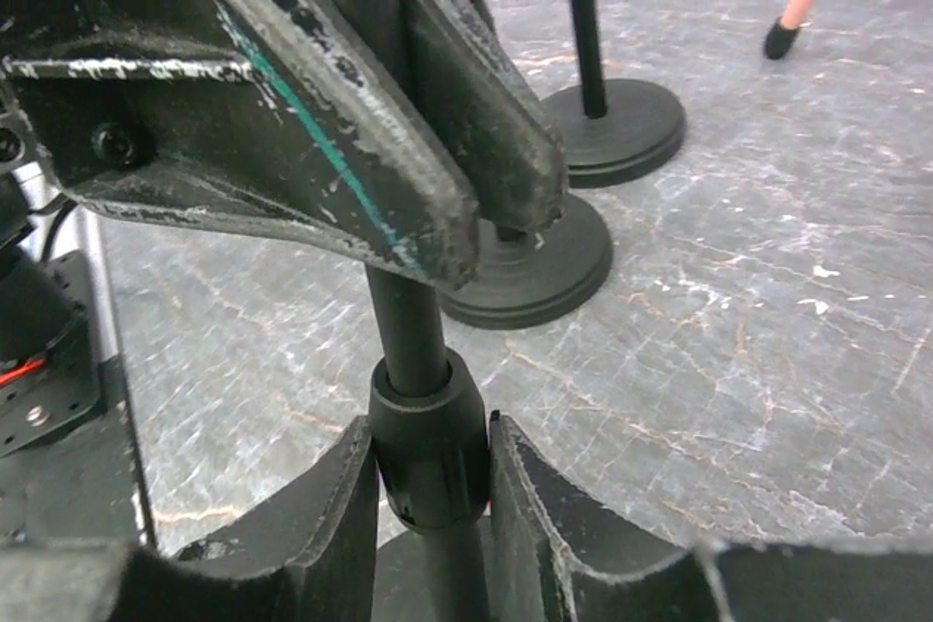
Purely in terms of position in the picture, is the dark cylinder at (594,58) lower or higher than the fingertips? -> Higher.
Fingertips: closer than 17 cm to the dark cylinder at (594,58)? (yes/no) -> No.
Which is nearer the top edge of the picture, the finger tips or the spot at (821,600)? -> The finger tips.
